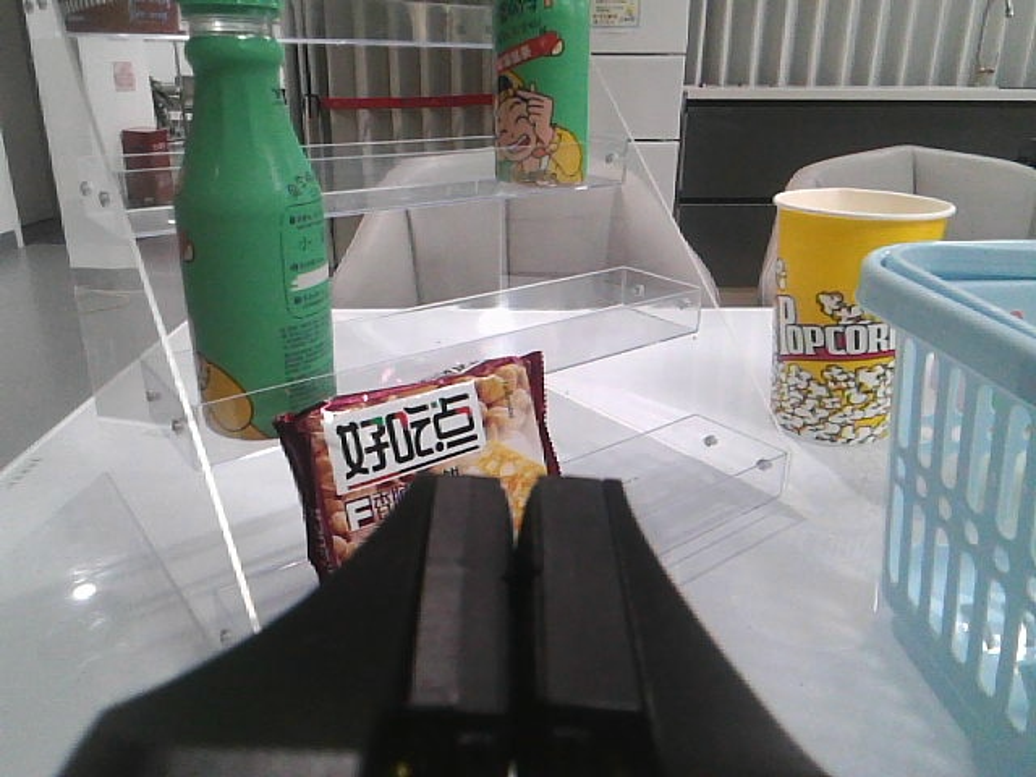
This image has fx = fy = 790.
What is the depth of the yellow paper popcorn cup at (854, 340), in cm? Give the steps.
Real span ≈ 19.7 cm
Opposite edges: (848, 442), (865, 190)
Span in pixels = √((865 - 848)² + (442 - 190)²) = 253 px
Distance from the camera = focal length · real span / span in pixels = 790 · 19.7 / 253 = 61.5 cm
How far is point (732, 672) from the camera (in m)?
0.08
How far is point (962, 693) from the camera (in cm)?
34.3
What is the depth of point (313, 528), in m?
0.35
